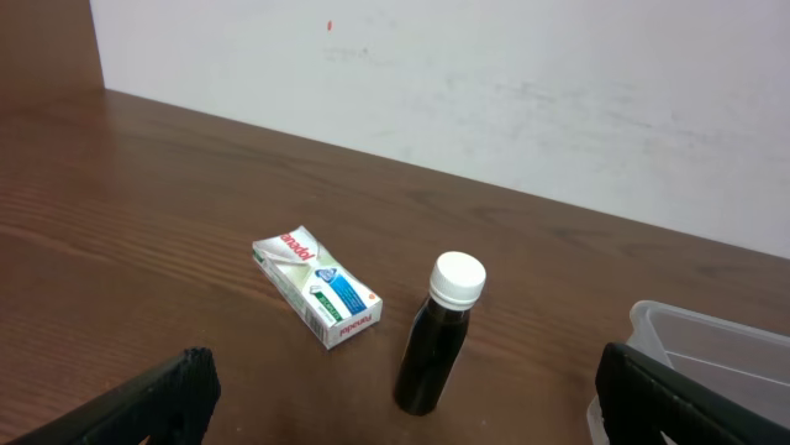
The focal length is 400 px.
**Please say if the smooth white Panadol packet seen at 333,302 is on the left or right of the tool.**
left

**how far from the white cap seen at 459,271 are the gripper tips right now
(in cm)**
13.3 cm

**Advance the TCP 9.5 cm along its approach direction: would it remain short of the smooth white Panadol packet seen at 333,302? Return a boolean.**
true

